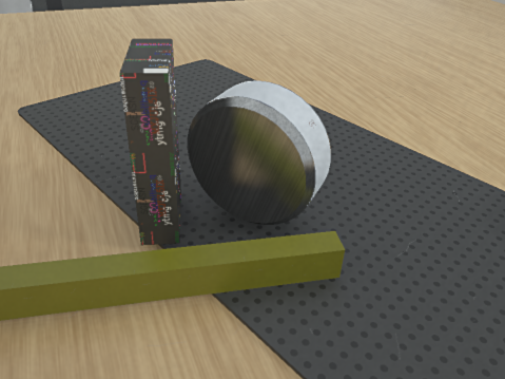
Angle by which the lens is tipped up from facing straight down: 54 deg
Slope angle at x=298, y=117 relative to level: 37 deg
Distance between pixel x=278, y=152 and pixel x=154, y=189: 7.1 centimeters
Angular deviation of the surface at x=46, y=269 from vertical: 90 deg
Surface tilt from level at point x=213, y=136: 90 deg
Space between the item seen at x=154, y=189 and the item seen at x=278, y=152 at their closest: 0.6 centimeters
